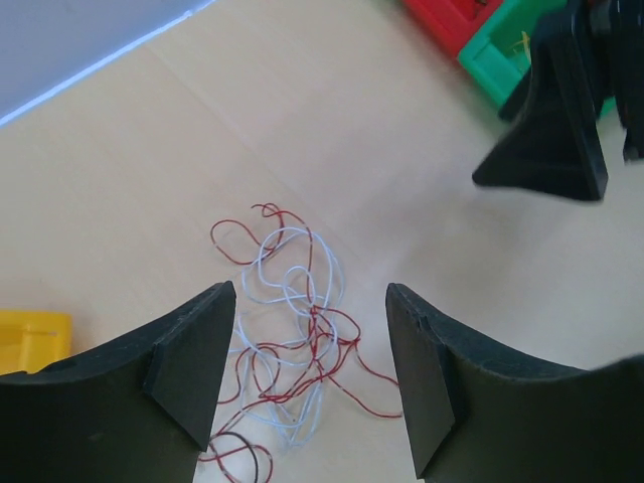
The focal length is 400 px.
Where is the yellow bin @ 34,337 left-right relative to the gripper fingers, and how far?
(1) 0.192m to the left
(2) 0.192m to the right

1

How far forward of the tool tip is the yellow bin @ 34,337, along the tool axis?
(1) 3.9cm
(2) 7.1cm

1

